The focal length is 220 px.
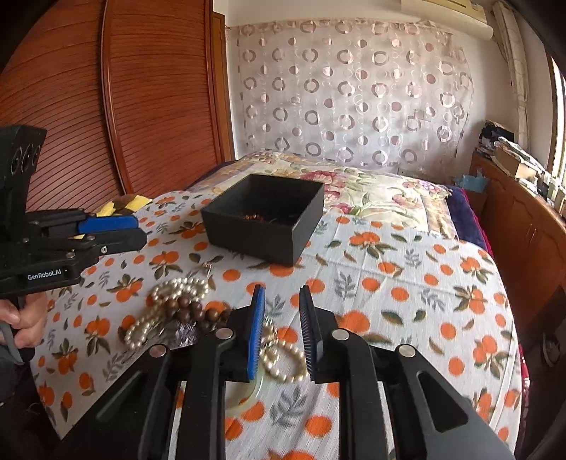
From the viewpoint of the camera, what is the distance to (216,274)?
24.9cm

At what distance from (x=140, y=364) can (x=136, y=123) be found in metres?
1.05

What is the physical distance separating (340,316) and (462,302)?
155mm

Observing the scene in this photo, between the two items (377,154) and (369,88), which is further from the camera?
(377,154)

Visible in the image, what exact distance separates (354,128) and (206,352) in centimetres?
209.5

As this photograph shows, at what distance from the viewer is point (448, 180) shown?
1.56 metres

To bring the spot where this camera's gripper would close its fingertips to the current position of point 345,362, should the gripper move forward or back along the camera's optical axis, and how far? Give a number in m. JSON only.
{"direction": "back", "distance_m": 0.066}

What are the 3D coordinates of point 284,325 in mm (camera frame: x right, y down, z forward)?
(2, 80, 191)

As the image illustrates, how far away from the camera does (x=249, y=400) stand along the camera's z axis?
13.3cm

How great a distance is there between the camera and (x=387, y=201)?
930 millimetres

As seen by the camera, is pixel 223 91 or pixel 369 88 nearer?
pixel 369 88

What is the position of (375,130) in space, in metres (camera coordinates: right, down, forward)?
(0.848, -0.979, 1.672)

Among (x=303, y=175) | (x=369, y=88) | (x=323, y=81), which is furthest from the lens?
(x=323, y=81)

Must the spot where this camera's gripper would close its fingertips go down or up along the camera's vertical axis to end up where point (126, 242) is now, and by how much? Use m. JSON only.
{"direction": "up", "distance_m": 0.034}

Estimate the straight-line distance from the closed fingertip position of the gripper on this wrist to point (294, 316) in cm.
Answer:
8.0

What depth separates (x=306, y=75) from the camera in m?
1.59

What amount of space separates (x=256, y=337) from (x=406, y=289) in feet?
0.65

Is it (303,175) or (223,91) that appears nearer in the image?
(303,175)

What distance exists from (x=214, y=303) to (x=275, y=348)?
8.3 cm

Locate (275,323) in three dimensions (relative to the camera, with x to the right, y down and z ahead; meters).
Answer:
(-0.006, 0.079, 0.193)

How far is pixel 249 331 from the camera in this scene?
0.08m

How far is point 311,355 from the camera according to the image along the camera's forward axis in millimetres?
72

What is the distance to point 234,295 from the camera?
22.2 cm

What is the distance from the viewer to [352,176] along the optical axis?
3.826ft

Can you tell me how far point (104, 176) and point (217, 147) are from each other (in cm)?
79.5

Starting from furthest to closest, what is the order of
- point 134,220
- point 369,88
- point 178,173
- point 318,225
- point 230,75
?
1. point 230,75
2. point 369,88
3. point 178,173
4. point 318,225
5. point 134,220

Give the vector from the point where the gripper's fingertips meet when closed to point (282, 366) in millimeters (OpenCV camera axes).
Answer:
(-1, 69, 29)
